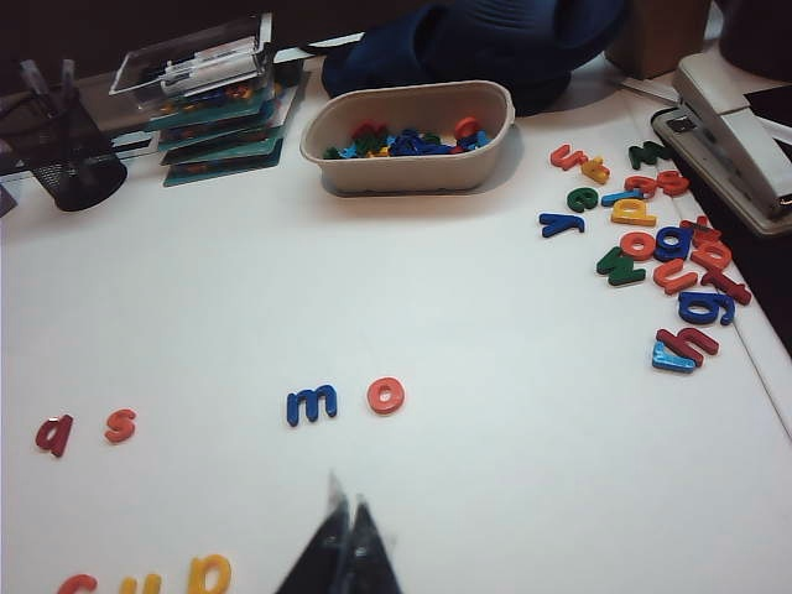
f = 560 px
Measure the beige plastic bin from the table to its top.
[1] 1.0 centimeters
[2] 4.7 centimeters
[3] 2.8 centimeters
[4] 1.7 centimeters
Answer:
2
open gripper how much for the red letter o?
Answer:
2.4 centimeters.
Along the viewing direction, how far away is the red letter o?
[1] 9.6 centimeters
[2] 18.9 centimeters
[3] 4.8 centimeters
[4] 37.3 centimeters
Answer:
4
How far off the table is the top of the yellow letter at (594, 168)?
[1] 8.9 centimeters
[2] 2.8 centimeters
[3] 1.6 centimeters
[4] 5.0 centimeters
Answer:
3
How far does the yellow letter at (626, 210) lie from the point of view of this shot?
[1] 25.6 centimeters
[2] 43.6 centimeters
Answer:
2
